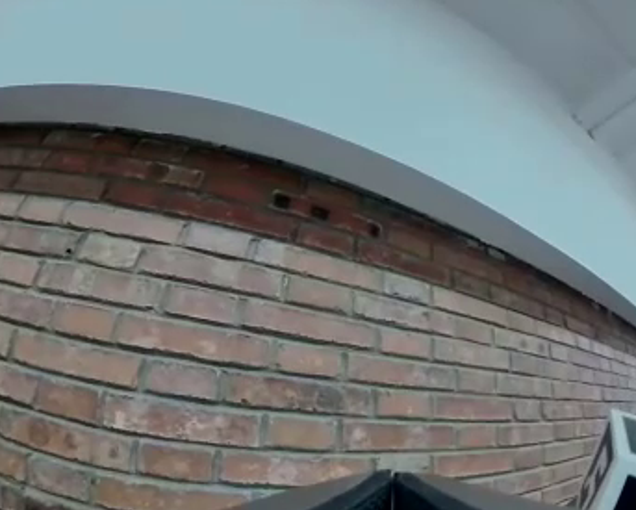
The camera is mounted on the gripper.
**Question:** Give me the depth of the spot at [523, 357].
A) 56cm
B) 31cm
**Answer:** A

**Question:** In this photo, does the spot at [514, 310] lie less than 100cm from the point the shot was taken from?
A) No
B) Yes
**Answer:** B

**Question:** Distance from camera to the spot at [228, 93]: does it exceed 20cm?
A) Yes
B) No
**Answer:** A

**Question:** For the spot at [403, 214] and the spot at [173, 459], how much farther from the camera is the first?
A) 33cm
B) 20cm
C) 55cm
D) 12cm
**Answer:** A

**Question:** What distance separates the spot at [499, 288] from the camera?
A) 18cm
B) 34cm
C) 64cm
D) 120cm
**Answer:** C

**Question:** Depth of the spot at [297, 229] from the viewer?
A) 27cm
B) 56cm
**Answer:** B

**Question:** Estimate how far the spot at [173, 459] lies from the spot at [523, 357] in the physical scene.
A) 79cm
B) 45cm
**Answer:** A

